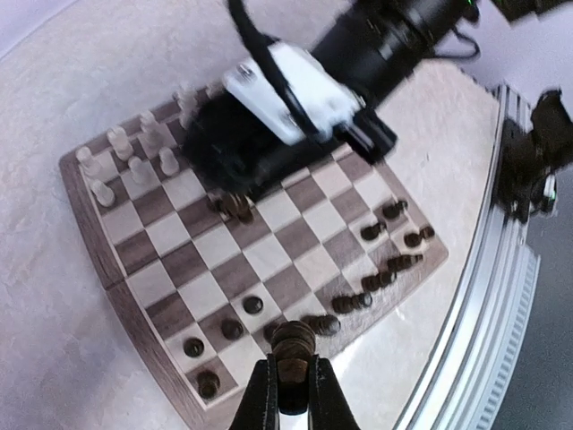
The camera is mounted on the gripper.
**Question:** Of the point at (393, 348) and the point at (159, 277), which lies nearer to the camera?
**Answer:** point at (159, 277)

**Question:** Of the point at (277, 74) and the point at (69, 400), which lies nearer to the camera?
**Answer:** point at (277, 74)

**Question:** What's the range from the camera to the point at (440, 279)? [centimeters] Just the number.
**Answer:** 30.8

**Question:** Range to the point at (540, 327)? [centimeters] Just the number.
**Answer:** 30.9

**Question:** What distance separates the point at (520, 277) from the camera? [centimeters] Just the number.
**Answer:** 32.9

